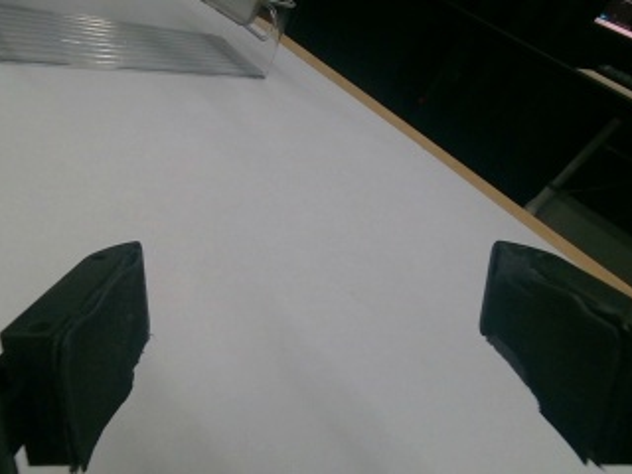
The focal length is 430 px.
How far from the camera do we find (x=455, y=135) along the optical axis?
6.067ft

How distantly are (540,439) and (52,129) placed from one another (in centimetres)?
30.6

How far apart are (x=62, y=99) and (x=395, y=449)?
0.899ft

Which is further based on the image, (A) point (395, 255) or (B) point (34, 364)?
(A) point (395, 255)

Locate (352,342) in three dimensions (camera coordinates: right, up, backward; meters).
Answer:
(0.017, -0.052, -0.212)

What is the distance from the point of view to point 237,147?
1.004ft

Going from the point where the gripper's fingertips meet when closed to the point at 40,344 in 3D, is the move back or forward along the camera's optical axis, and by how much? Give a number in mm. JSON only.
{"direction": "back", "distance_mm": 56}

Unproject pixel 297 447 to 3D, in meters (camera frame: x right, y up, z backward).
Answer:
(-0.007, -0.079, -0.160)

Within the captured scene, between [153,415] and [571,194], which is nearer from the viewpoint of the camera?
[153,415]

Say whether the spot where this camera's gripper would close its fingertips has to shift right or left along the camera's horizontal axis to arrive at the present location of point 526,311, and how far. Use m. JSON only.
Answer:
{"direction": "right", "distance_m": 0.043}

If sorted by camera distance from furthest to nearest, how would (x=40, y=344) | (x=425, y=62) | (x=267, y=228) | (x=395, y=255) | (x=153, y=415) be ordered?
(x=425, y=62) → (x=395, y=255) → (x=267, y=228) → (x=153, y=415) → (x=40, y=344)

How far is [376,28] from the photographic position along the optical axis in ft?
4.81

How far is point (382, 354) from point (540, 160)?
1.83 m

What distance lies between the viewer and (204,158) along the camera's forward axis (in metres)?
0.28

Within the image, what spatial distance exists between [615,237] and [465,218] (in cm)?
145.9

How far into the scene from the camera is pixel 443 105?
1.64 meters

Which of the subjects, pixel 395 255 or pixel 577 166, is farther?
pixel 577 166

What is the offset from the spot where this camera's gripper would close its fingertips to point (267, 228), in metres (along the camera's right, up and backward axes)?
(-0.027, 0.012, -0.138)

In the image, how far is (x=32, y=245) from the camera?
17.4cm

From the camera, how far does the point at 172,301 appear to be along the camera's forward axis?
185 millimetres

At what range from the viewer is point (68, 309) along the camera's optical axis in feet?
0.21

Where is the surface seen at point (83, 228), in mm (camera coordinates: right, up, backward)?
(-109, 4, -193)

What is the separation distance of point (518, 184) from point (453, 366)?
1.84 metres

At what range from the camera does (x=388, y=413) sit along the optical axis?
0.623ft

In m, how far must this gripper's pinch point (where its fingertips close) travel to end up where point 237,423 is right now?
0.08

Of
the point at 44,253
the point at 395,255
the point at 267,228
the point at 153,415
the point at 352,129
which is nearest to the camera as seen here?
the point at 153,415

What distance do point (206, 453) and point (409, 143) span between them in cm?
37.9
